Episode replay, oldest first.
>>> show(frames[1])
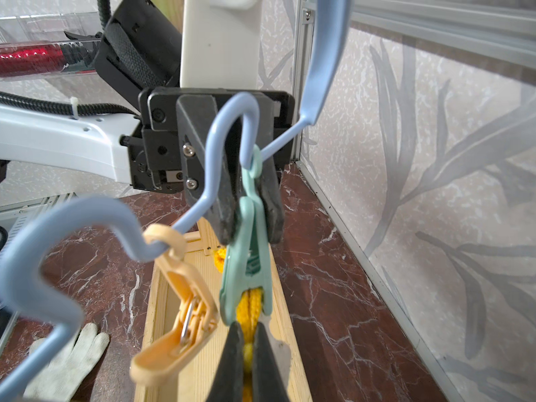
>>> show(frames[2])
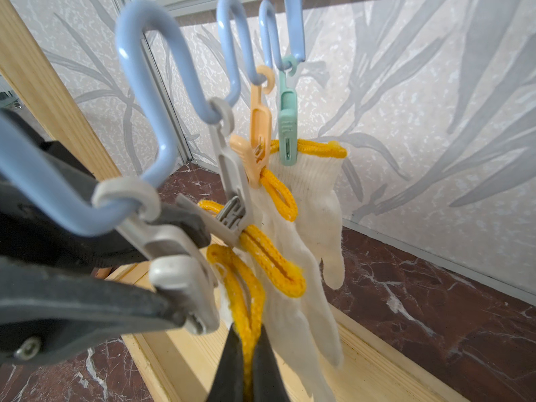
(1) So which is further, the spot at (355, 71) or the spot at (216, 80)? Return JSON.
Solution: {"estimate": "spot at (216, 80)"}
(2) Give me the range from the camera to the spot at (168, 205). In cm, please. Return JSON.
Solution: {"estimate_cm": 7.2}
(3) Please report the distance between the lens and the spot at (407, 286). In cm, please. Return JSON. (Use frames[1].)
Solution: {"estimate_cm": 43.4}
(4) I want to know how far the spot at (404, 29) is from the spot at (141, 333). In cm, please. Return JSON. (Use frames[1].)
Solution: {"estimate_cm": 59.4}
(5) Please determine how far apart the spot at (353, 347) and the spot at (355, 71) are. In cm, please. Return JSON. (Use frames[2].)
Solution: {"estimate_cm": 37.4}
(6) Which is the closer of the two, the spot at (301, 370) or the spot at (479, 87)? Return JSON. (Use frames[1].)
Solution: {"estimate": "spot at (479, 87)"}
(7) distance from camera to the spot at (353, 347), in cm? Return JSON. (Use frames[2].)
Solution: {"estimate_cm": 33.5}
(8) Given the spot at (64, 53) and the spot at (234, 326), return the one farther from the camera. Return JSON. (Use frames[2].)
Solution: {"estimate": "spot at (64, 53)"}
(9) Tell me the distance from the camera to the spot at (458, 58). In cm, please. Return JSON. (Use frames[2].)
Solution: {"estimate_cm": 28.5}
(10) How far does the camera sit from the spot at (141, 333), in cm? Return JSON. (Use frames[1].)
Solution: {"estimate_cm": 39.1}
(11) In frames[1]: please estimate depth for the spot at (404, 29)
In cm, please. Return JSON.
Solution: {"estimate_cm": 30.5}
